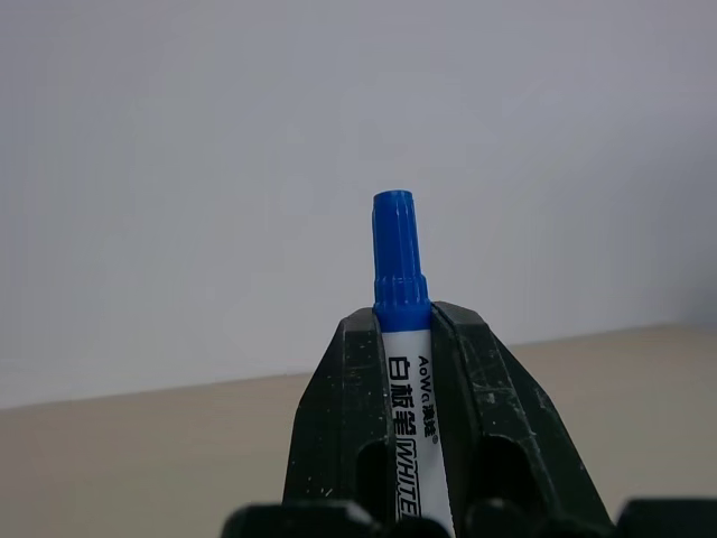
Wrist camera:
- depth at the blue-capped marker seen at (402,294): 3.7 in
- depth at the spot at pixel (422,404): 3.5 in
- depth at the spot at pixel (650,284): 32.2 in
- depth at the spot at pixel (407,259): 3.8 in
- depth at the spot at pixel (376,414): 2.4 in
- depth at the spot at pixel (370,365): 2.8 in
